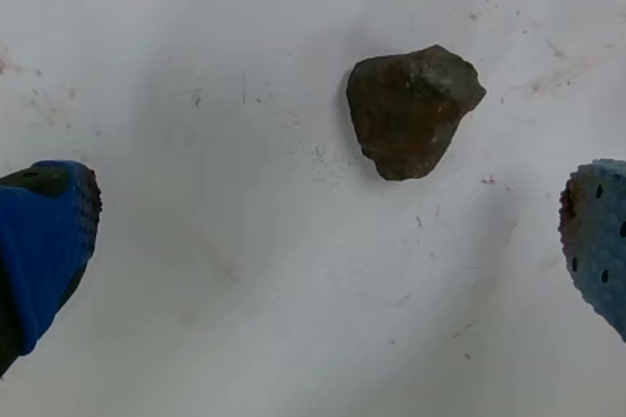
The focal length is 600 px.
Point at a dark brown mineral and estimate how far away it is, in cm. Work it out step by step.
Pixel: (413, 98)
Edge pixels: (354, 126), (480, 99)
Size in the image = √((480 − 354)² + (126 − 99)²) = 129 px
Real size ≈ 2.5 cm
Depth = focal length × real size ÷ size in the image = 600 × 2.5 ÷ 129 = 11.6 cm
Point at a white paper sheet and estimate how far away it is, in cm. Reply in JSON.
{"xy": [303, 350], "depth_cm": 15.3}
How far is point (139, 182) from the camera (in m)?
0.134
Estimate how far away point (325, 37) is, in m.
0.123
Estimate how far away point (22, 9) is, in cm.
11.9
